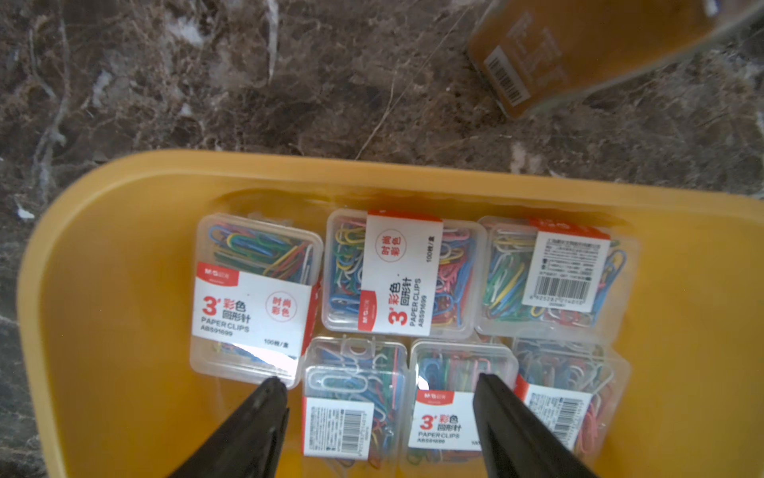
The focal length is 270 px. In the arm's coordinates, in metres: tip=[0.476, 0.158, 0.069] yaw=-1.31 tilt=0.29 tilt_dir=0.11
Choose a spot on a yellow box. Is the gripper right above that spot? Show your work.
Yellow box: at (371, 170)
Spot straight below the gripper: (379, 341)
Error right in the picture ≈ -0.004 m
Error up in the picture ≈ 0.070 m
Picture right, in the arm's axes = (cos(yaw), sin(yaw)) = (cos(-1.31), sin(-1.31)) = (0.258, -0.966)
Picture up, in the arm's axes = (-sin(yaw), cos(yaw)) = (0.966, 0.258)
Move = error right · picture right + error up · picture up = -0.004 · (0.258, -0.966) + 0.070 · (0.966, 0.258) = (0.067, 0.022) m
New position = tip + move = (0.476, 0.158) + (0.067, 0.022) = (0.543, 0.180) m
Length of the move = √(0.067² + 0.022²) = 0.071 m
Lined up (within 0.02 m)? 0.071 ≥ 0.02, so no
